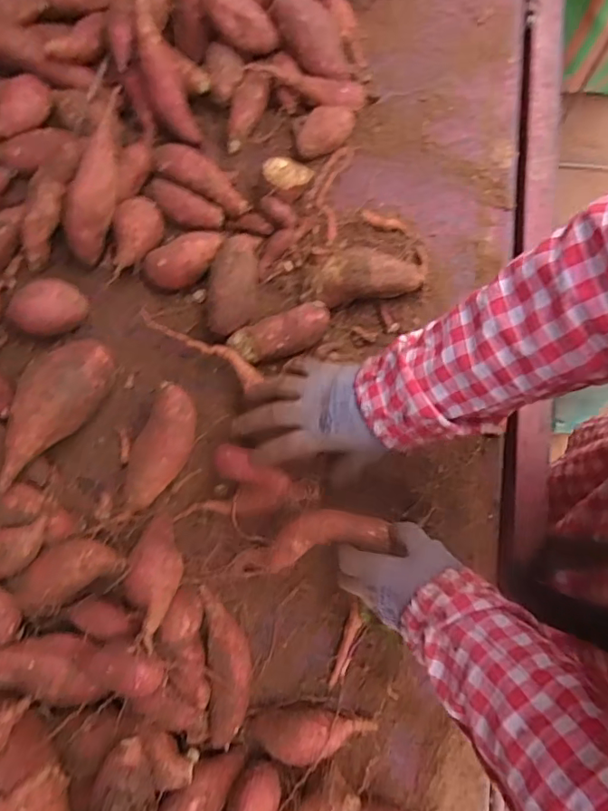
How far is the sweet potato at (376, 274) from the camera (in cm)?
56.8
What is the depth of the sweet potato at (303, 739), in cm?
50.1
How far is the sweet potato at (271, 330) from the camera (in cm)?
56.0
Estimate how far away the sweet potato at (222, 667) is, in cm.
51.3
